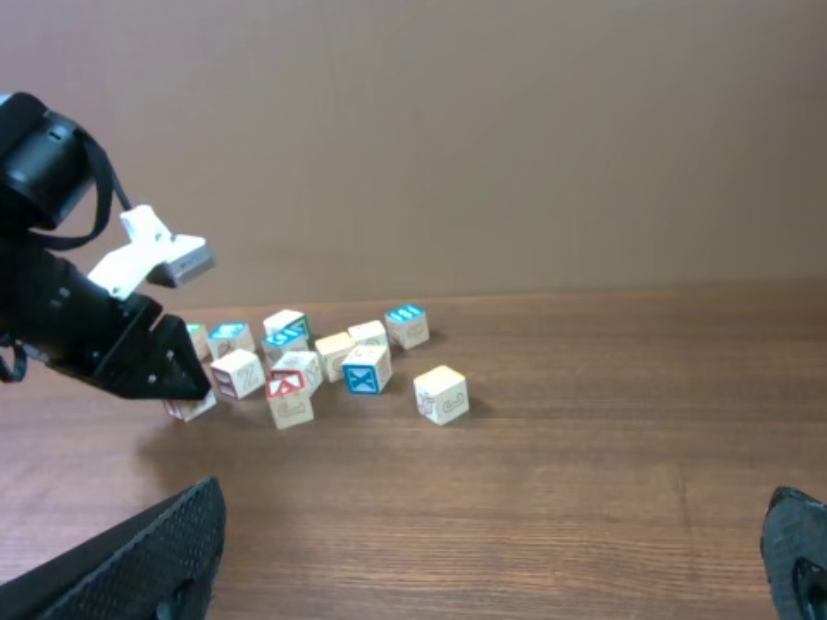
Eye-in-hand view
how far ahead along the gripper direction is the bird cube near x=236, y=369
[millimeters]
334
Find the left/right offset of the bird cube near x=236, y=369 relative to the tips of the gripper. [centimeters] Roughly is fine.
left 22
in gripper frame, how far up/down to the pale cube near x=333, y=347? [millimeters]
down 162
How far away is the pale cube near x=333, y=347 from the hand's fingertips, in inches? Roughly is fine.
16
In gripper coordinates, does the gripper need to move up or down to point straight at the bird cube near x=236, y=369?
down
